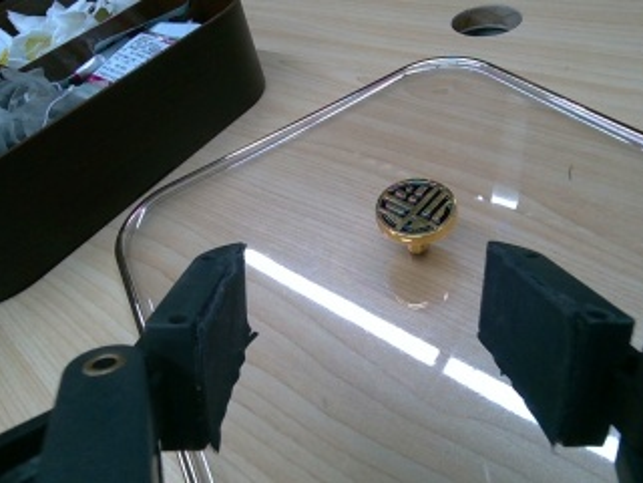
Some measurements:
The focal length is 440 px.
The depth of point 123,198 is 0.257 metres.
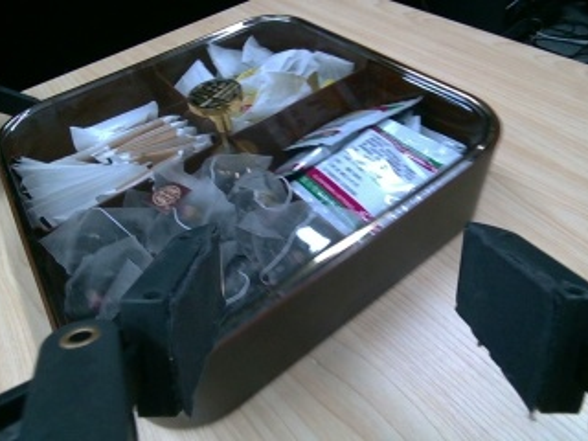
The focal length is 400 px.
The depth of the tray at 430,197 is 0.195 metres.
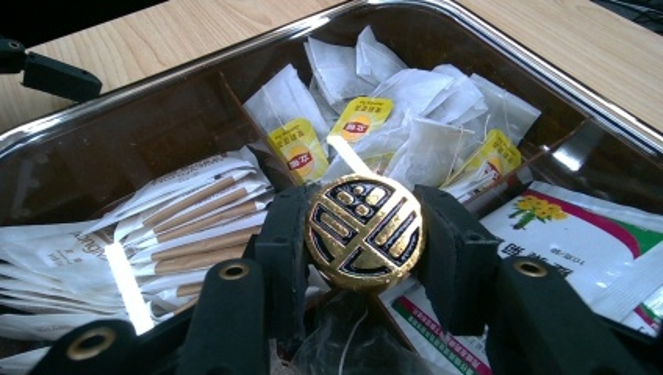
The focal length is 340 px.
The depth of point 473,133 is 0.157 metres.
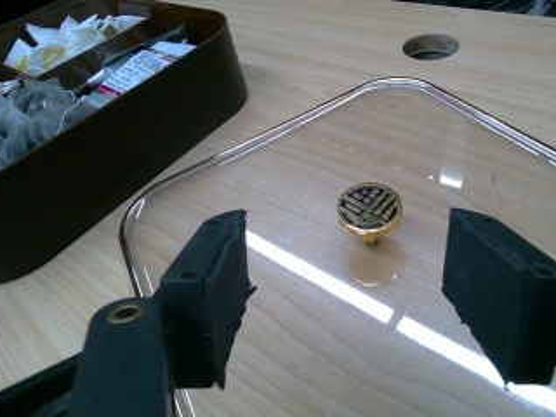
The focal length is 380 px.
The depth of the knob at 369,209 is 0.186 metres.
